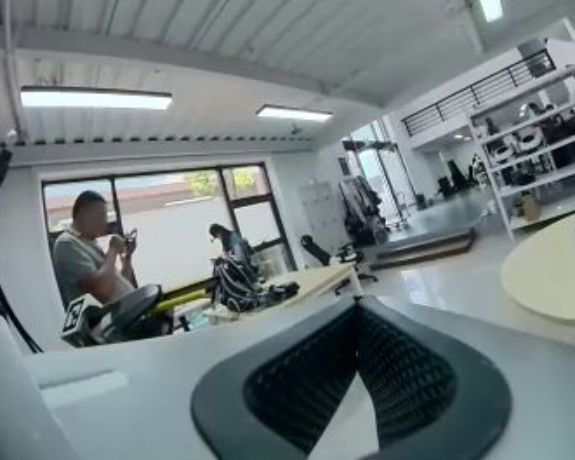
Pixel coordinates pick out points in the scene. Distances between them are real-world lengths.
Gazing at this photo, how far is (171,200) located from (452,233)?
14.563ft

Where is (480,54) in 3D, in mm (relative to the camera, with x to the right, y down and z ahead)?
(2768, -2540, 2596)

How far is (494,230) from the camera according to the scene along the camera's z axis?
3361 millimetres

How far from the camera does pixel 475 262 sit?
2.754m

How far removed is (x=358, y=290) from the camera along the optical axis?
219.4 cm

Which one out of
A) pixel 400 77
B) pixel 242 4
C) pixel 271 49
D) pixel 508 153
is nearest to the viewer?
pixel 242 4

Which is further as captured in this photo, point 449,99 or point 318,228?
point 449,99

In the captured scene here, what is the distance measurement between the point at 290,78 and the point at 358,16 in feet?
3.413

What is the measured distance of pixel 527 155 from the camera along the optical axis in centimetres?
233.8

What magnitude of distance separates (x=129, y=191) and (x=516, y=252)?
170.90 inches

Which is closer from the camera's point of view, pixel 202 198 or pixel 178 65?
pixel 178 65

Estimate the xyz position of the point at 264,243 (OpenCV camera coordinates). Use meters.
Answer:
(-0.402, 0.249, 4.826)

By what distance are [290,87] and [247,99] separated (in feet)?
2.283

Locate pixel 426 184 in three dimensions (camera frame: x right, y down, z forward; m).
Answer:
(3.469, -1.054, 5.912)

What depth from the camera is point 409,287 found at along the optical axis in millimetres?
3091

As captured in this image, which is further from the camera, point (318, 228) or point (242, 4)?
point (318, 228)

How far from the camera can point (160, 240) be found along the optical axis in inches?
154.57

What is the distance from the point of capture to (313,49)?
7.592ft

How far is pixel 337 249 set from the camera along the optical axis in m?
4.891

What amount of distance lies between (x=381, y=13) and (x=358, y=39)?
1.405ft

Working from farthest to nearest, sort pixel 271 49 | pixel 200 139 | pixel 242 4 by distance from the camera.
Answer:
pixel 200 139
pixel 271 49
pixel 242 4

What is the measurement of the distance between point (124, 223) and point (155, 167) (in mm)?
885

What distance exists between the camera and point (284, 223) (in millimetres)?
4927
